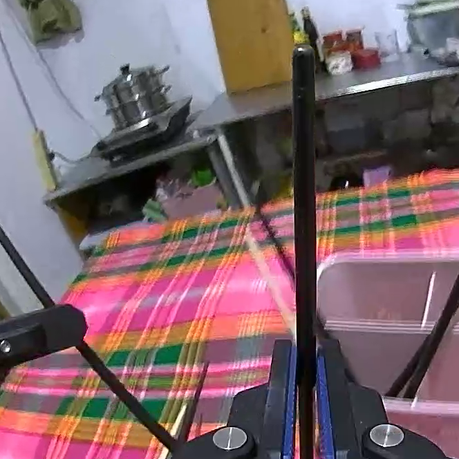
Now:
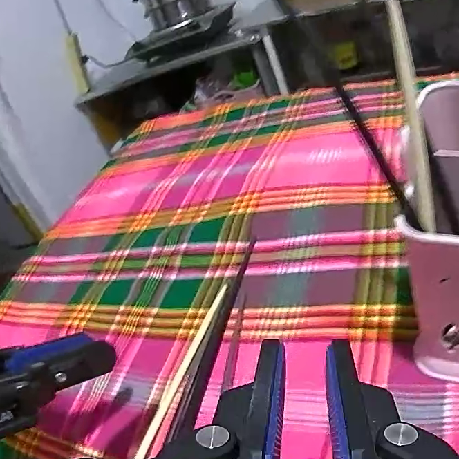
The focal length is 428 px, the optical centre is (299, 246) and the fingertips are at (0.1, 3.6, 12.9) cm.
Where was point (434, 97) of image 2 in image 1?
[330, 271]
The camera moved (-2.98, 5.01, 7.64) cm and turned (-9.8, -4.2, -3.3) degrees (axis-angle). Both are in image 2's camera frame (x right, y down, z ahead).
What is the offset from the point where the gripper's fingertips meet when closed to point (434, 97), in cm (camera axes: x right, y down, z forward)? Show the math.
Same point in image 1: (330, 271)
Lens distortion: too large to triangulate
Depth ≈ 21.3 cm
Right of the camera ≈ 7.3 cm
Down from the camera ≈ -8.1 cm
Offset = (right, down, depth) − fingertips = (7.3, -8.1, 21.3) − (0.1, 3.6, 12.9) = (7.2, -11.7, 8.4) cm
Between the fingers? no
